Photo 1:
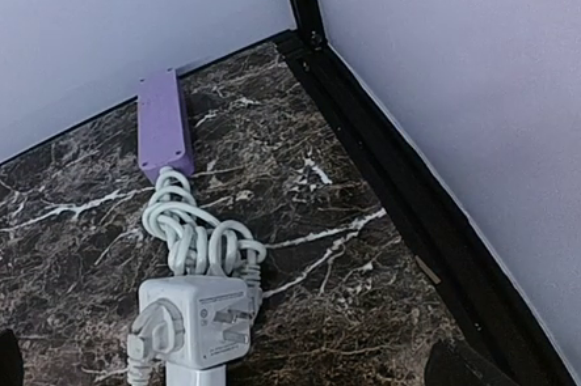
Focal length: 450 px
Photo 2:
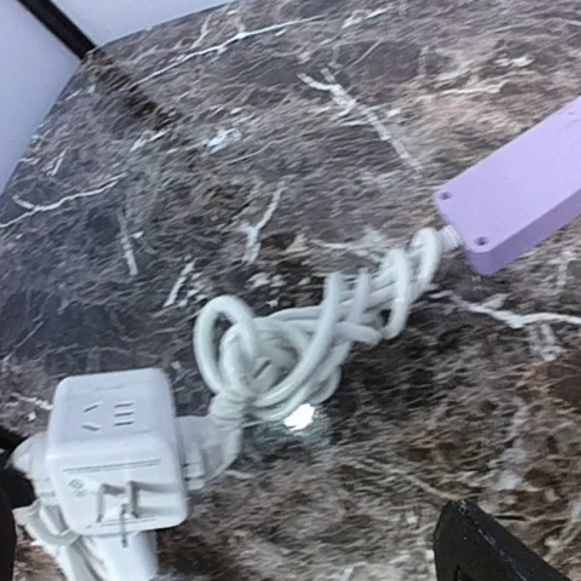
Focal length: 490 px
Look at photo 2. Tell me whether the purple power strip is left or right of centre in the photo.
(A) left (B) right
(B) right
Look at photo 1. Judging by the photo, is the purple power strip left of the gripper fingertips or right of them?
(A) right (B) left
(B) left
